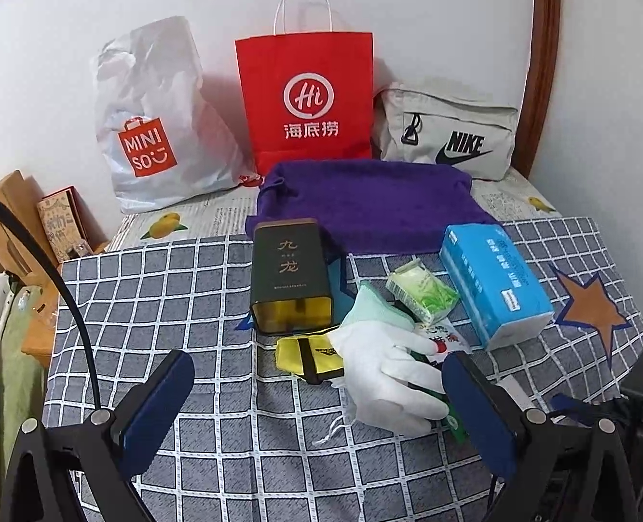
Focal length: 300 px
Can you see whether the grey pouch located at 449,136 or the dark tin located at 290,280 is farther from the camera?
grey pouch
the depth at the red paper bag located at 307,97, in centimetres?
45.3
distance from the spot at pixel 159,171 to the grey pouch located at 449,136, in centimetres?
52.5
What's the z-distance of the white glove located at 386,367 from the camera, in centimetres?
21.6
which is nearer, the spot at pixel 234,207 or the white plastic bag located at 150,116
white plastic bag located at 150,116
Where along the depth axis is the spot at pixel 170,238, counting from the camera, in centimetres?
43.2
